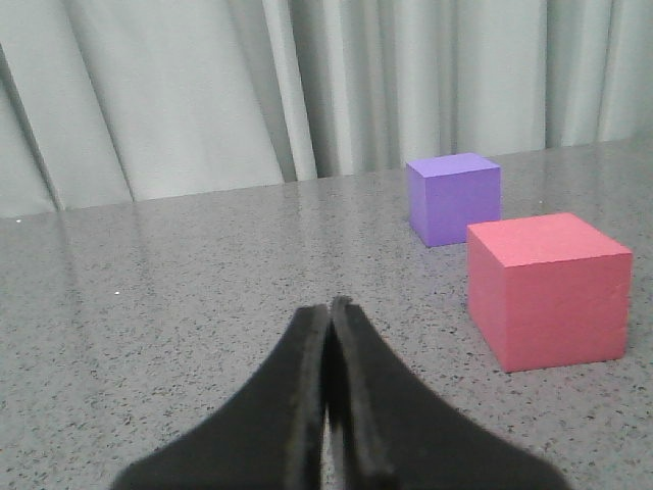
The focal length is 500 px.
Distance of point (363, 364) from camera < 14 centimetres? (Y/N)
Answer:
Y
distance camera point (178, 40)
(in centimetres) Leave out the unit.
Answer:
59.8
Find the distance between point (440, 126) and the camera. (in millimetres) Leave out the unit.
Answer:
672
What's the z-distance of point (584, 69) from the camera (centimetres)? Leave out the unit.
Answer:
63.9
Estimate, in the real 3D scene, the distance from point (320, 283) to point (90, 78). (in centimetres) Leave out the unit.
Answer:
42.8
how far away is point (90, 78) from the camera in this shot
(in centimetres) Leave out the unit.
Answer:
60.7
